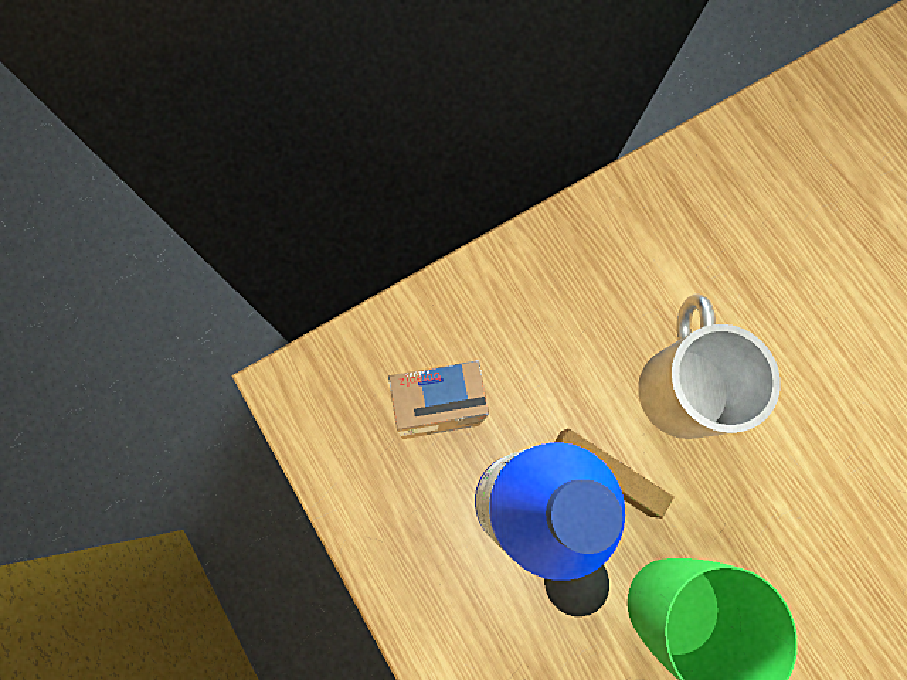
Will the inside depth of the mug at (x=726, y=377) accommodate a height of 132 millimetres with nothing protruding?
no
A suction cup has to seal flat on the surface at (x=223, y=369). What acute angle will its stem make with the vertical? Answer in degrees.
0
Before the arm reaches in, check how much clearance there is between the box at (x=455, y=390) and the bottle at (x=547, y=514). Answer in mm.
28
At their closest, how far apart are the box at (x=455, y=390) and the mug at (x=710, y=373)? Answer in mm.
121
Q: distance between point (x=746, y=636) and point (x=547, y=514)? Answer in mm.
225
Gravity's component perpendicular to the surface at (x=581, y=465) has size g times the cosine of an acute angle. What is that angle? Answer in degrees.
62
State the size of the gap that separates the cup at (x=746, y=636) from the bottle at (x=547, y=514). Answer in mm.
53
